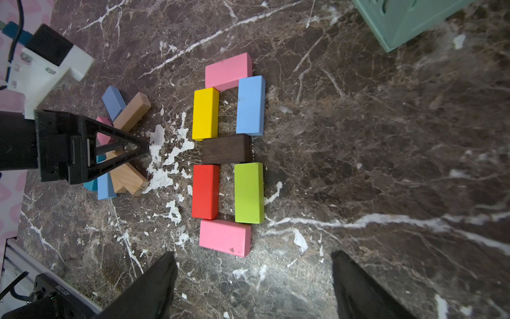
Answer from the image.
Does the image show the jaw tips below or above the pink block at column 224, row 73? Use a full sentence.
The jaw tips appear below the pink block at column 224, row 73 in the image.

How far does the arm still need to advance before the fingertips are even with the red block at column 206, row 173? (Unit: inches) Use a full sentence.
The approach-axis offset between the TCP and the red block at column 206, row 173 is 4.9 in.

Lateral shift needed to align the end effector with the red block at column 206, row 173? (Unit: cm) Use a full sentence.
The lateral move that lines the hand up with the red block at column 206, row 173 is 5.9 cm left.

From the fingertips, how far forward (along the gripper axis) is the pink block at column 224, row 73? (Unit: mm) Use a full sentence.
To be level with the pink block at column 224, row 73, the gripper must still advance 176 mm.

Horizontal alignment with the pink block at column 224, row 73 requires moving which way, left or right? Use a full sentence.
Relative to my fingers, the pink block at column 224, row 73 is on my left.

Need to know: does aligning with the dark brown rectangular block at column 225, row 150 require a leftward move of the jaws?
Yes

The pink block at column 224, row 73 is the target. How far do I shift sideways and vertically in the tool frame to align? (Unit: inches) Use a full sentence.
The in-plane displacement from the gripper axis to the pink block at column 224, row 73 amounts to 1.5 in left and 3.1 in up.

